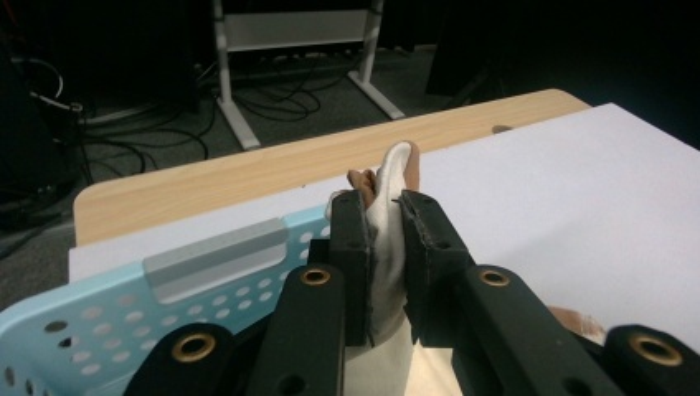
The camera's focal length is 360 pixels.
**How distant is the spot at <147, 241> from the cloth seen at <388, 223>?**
27.0 centimetres

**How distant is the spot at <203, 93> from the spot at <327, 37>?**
64.3 centimetres

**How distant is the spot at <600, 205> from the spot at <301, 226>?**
38.0 centimetres

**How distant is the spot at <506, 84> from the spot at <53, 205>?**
177.6 centimetres

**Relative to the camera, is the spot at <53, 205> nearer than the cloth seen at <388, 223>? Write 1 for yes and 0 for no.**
0

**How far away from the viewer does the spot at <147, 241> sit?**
That's 29.5 centimetres.

